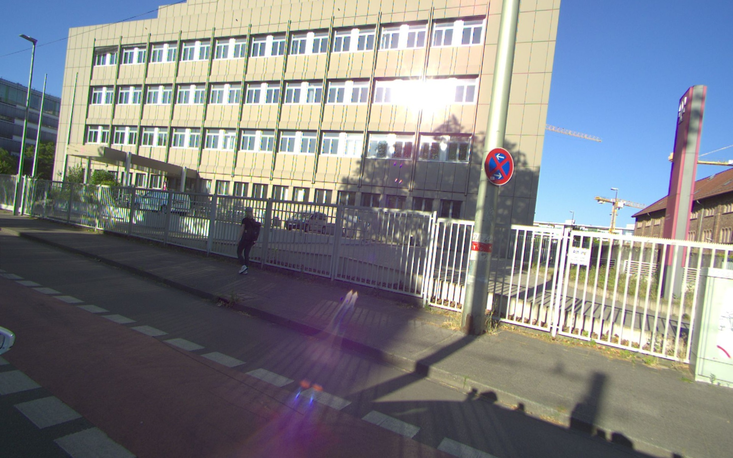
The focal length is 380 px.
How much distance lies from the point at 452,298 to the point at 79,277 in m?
7.89

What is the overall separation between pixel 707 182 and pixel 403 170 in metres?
57.9

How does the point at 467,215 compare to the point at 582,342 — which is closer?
the point at 582,342

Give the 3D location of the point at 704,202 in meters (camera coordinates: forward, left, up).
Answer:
(51.96, -46.46, 4.88)

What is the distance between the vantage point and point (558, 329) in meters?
6.74

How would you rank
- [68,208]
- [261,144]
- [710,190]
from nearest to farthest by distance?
1. [68,208]
2. [261,144]
3. [710,190]

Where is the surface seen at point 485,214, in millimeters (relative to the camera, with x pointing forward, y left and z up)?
(29749, -9235, 1865)

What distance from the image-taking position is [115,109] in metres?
45.0

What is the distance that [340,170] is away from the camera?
34.4m

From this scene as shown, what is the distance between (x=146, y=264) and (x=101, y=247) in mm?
3410

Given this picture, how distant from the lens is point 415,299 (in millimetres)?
8112

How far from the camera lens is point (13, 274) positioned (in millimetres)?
7234

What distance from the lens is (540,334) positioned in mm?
6795

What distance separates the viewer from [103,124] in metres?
45.4

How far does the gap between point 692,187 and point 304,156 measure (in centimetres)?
3002

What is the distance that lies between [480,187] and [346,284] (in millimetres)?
23408

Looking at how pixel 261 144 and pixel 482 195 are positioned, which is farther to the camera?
pixel 261 144

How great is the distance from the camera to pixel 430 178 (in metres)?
31.5

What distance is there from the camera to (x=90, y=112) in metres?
46.5

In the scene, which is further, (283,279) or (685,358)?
(283,279)

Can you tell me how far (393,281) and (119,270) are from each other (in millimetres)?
6793

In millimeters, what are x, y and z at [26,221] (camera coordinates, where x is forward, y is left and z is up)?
(17592, 15937, 800)

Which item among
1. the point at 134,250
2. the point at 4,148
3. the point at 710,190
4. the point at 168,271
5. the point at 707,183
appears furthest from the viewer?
the point at 4,148
